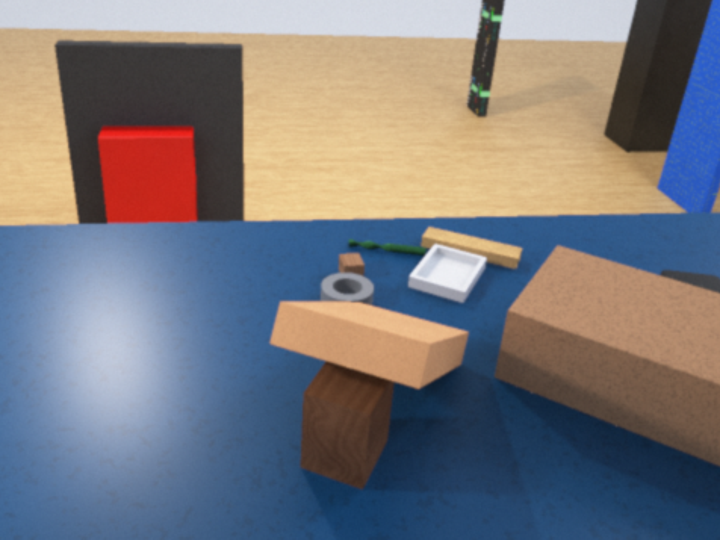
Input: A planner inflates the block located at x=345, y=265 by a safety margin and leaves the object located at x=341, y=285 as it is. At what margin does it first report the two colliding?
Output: 1.2 cm
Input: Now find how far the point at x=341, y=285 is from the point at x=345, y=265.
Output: 2.8 cm
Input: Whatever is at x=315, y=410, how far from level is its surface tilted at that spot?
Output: 90°
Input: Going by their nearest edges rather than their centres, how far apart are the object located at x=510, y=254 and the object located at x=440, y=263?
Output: 1.2 cm
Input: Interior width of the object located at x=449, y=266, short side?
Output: 5.4 cm
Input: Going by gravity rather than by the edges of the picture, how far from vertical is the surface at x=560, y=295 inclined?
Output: 90°
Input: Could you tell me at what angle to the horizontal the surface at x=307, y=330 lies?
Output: 59°
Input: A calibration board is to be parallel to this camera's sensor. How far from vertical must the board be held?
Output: 30°
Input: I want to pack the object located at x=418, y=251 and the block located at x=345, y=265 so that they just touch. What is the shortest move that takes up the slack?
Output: 4.4 cm
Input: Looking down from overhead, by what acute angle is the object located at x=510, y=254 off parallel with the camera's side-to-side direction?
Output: 21°
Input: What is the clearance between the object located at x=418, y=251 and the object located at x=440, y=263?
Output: 0.6 cm
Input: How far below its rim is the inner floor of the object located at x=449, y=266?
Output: 0.9 cm
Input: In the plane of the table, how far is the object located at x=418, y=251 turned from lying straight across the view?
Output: 7°
